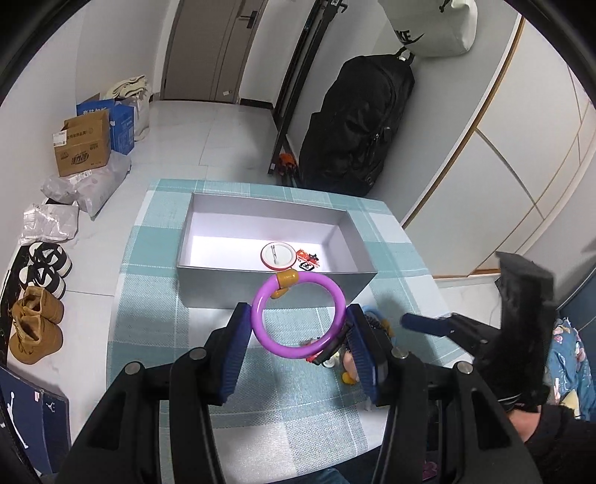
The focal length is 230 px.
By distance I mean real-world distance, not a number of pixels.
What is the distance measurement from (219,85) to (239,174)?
152.3 centimetres

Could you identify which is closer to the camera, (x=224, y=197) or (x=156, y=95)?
(x=224, y=197)

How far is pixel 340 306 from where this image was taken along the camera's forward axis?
0.382 ft

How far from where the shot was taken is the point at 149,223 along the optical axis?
0.240 metres

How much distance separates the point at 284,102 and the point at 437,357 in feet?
7.243

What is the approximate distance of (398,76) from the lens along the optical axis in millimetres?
374

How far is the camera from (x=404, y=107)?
460mm

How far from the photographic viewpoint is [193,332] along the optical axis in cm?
18.3

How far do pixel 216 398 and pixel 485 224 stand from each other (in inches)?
36.03

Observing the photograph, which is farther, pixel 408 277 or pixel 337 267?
pixel 408 277

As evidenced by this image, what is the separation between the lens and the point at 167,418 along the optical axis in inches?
4.88

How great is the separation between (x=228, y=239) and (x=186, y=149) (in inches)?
47.93

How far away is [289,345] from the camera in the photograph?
0.206 meters

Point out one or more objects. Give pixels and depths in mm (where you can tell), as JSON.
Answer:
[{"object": "purple ring bracelet", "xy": [298, 315]}, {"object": "black bag", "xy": [358, 123], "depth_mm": 447}, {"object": "grey box", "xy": [217, 288], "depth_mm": 180}]

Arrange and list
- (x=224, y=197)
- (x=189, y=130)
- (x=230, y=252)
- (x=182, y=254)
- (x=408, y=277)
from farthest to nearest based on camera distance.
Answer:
(x=189, y=130)
(x=408, y=277)
(x=230, y=252)
(x=224, y=197)
(x=182, y=254)

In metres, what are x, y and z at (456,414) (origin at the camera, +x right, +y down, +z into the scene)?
(0.049, 0.049, 0.044)

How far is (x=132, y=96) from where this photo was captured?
79.0 centimetres

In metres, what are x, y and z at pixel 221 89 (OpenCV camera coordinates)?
(-0.777, -1.676, 1.810)
